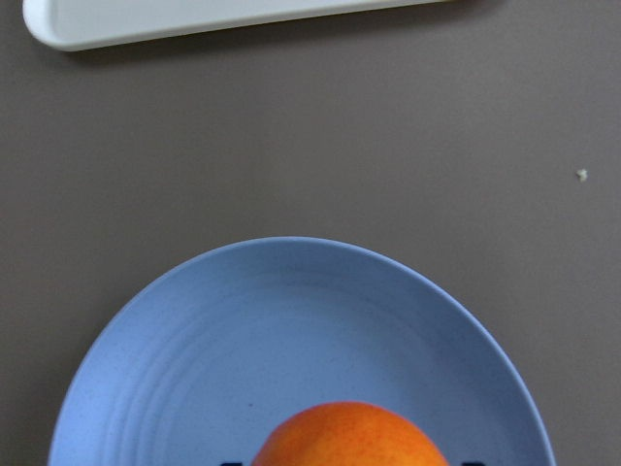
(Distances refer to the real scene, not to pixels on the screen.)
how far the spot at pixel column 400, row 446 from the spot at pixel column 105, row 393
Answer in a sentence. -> Taking depth into account, the spot at pixel column 400, row 446 and the spot at pixel column 105, row 393 are 0.141 m apart.
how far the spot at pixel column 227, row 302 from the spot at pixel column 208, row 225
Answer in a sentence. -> Taking depth into account, the spot at pixel column 227, row 302 and the spot at pixel column 208, row 225 are 0.048 m apart.
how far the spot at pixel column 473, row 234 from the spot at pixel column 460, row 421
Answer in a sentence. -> Taking depth into account, the spot at pixel column 473, row 234 and the spot at pixel column 460, row 421 are 0.091 m apart.
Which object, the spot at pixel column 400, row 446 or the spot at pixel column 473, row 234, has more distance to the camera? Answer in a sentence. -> Out of the spot at pixel column 400, row 446 and the spot at pixel column 473, row 234, the one further from the camera is the spot at pixel column 473, row 234.
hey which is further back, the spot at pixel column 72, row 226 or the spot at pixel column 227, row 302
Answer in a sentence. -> Seen from the camera, of the spot at pixel column 72, row 226 and the spot at pixel column 227, row 302 the further one is the spot at pixel column 72, row 226.
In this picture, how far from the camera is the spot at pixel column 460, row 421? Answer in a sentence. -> The scene depth at the spot at pixel column 460, row 421 is 0.205 m.
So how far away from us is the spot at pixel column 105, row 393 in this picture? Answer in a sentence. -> The z-distance from the camera to the spot at pixel column 105, row 393 is 0.218 m.
